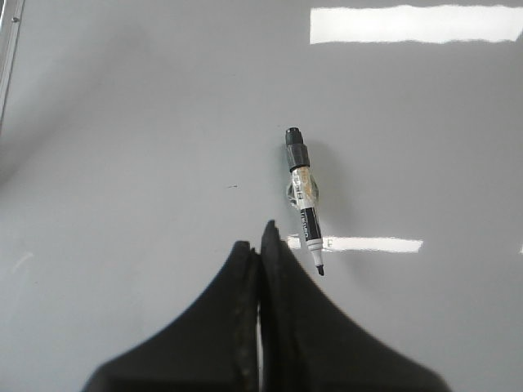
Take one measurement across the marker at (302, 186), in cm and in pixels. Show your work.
Actual span ≈ 13.5 cm
Edges: (292, 127), (318, 273)
Span in the image = sqrt((318 - 292)^2 + (273 - 127)^2) = 148 px
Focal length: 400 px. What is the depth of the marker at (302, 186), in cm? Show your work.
Depth = focal length * actual span / span in the image = 400 * 13.5 / 148 = 36.5 cm
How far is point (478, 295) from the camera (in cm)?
36.5
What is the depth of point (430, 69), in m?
0.418
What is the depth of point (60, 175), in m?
0.386
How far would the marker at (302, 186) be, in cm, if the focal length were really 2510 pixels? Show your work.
Depth = focal length * actual span / span in the image = 2510 * 13.5 / 148 = 229.0 cm
